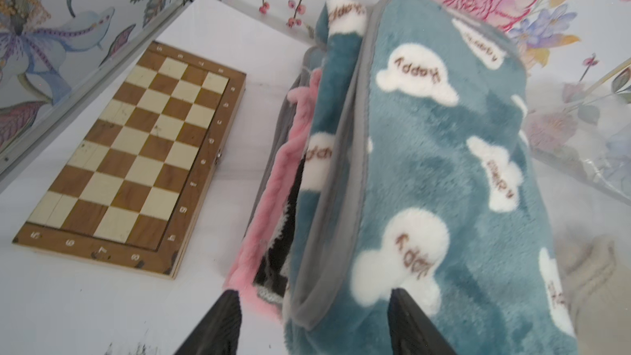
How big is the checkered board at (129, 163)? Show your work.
Actual span ≈ 23.7 cm
Opposite edges: (93, 259), (173, 48)
Span in pixels = sqrt((173 - 93)^2 + (259 - 48)^2) = 226 px
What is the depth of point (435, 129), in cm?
20.9
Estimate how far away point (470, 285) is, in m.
0.17
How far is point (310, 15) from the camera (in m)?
0.49
